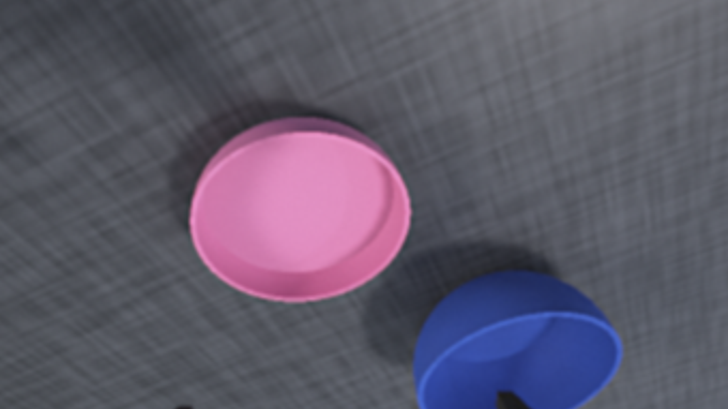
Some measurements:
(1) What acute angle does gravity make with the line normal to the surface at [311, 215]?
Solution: 0°
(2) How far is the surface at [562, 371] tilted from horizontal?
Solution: 74°
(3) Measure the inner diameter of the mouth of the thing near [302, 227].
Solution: 7.8 centimeters
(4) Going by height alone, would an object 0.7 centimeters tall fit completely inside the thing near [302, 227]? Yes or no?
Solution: Yes
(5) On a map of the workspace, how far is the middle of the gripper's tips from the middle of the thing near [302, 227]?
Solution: 1.7 centimeters
